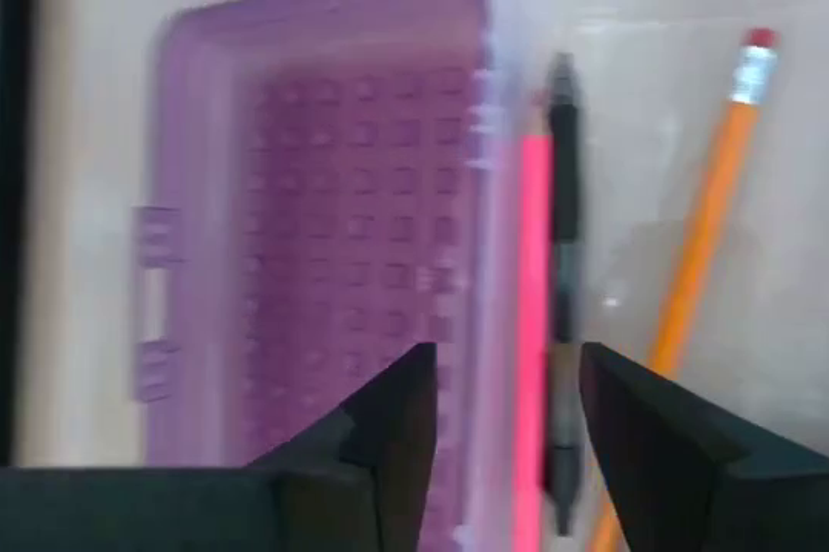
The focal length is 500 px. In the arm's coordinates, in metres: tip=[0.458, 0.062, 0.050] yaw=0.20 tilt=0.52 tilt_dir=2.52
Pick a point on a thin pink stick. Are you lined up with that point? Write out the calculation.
Thin pink stick: pixel (531, 292)
Where the gripper would land: (544, 351)
Error right in the image ≈ -0.003 m
Error up in the image ≈ 0.017 m
Image right, in the arm's axes = (cos(yaw), sin(yaw)) = (cos(0.20), sin(0.20)) = (0.980, 0.199)
Image up, in the arm's axes = (-sin(yaw), cos(yaw)) = (-0.199, 0.980)
Move = error right · image right + error up · image up = -0.003 · (0.980, 0.199) + 0.017 · (-0.199, 0.980) = (-0.006, 0.016) m
New position = tip + move = (0.458, 0.062) + (-0.006, 0.016) = (0.452, 0.078) m
Distance to move = √((-0.006)² + 0.016²) = 0.017 m
Lined up (within 0.02 m)? 0.017 < 0.02, so yes
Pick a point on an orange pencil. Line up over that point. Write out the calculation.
Orange pencil: pixel (693, 262)
Where the gripper would land: (544, 351)
Error right in the image ≈ 0.039 m
Error up in the image ≈ 0.024 m
Image right, in the arm's axes = (cos(yaw), sin(yaw)) = (cos(0.20), sin(0.20)) = (0.980, 0.199)
Image up, in the arm's axes = (-sin(yaw), cos(yaw)) = (-0.199, 0.980)
Move = error right · image right + error up · image up = 0.039 · (0.980, 0.199) + 0.024 · (-0.199, 0.980) = (0.033, 0.031) m
New position = tip + move = (0.458, 0.062) + (0.033, 0.031) = (0.491, 0.093) m
Distance to move = √(0.033² + 0.031²) = 0.045 m
Lined up before the move (within 0.02 m)? 0.045 ≥ 0.02, so no
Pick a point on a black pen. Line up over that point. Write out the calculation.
Black pen: pixel (562, 262)
Where the gripper would land: (544, 351)
Error right in the image ≈ 0.006 m
Error up in the image ≈ 0.024 m
Image right, in the arm's axes = (cos(yaw), sin(yaw)) = (cos(0.20), sin(0.20)) = (0.980, 0.199)
Image up, in the arm's axes = (-sin(yaw), cos(yaw)) = (-0.199, 0.980)
Move = error right · image right + error up · image up = 0.006 · (0.980, 0.199) + 0.024 · (-0.199, 0.980) = (0.001, 0.025) m
New position = tip + move = (0.458, 0.062) + (0.001, 0.025) = (0.459, 0.087) m
Distance to move = √(0.001² + 0.025²) = 0.025 m
Lined up before the move (within 0.02 m)? 0.025 ≥ 0.02, so no
